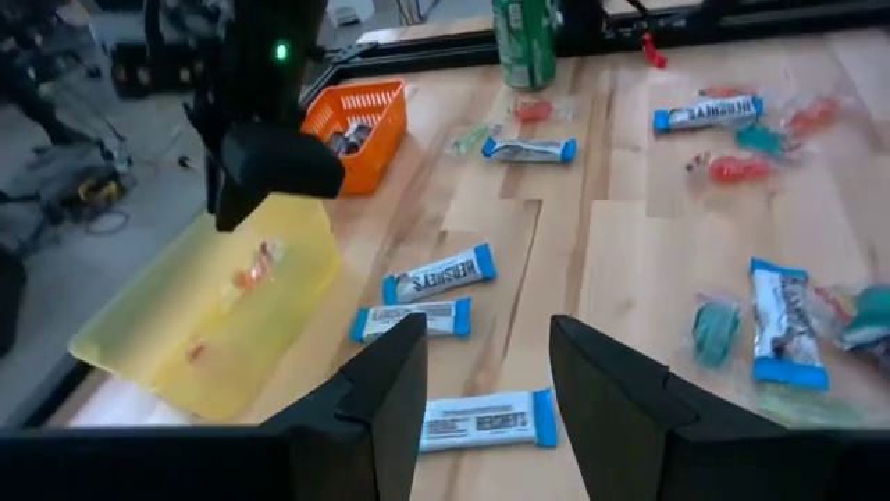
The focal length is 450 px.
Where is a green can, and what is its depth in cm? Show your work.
Pixel: (533, 49)
Opposite edges: (498, 45), (552, 45)
Size in pixels = 552 - 498 = 54 px
True size ~ 6.1 cm
Depth = focal length * true size / size in pixels = 450 * 6.1 / 54 = 50.8 cm
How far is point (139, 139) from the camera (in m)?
3.009
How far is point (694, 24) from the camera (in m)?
0.515
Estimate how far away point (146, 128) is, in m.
3.105
